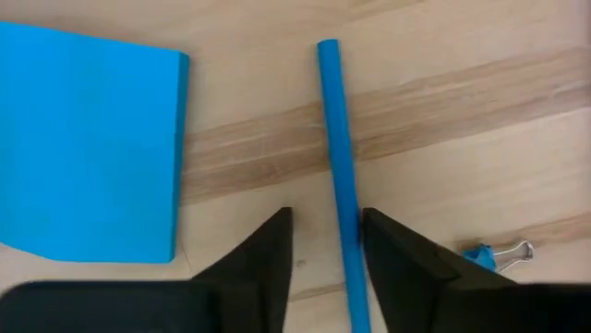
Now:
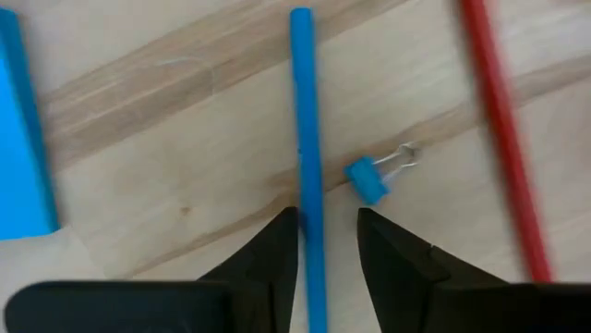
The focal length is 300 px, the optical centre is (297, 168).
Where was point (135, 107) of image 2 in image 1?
[276, 161]
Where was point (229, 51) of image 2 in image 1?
[380, 127]
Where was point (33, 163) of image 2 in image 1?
[171, 196]
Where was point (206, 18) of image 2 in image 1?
[366, 93]
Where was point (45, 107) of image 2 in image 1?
[190, 145]
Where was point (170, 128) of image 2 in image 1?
[305, 185]
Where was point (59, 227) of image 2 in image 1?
[174, 256]
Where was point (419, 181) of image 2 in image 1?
[525, 276]
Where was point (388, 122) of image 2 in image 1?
[510, 218]
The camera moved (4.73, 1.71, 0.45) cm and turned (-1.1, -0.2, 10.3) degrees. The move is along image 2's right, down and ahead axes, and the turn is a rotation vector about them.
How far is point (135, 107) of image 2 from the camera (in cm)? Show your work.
In image 1: (276, 161)
Lens distortion: small
With the camera's turn undone = (276, 161) rotated by (1.1, 0.2, -10.3) degrees = (276, 159)
Parallax in x = 276 − 135 = 141 px
Pixels from centre = 276 − 297 = -21 px
Depth = (focal length × move right − pixels from centre × move ahead) / parallax = (300 × 4.73 − (-21) × 0.45) / 141 = (1419 − (-9.45)) / 141 = 1428.45 / 141 = 10.1 cm
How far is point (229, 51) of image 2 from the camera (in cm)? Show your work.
In image 1: (380, 127)
Lens distortion: small
With the camera's turn undone = (380, 127) rotated by (1.1, 0.2, -10.3) degrees = (372, 107)
Parallax in x = 372 − 229 = 143 px
Pixels from centre = 372 − 297 = 75 px
Depth = (focal length × move right − pixels from centre × move ahead) / parallax = (300 × 4.73 − 75 × 0.45) / 143 = (1419 − 33.75) / 143 = 1385.25 / 143 = 9.7 cm
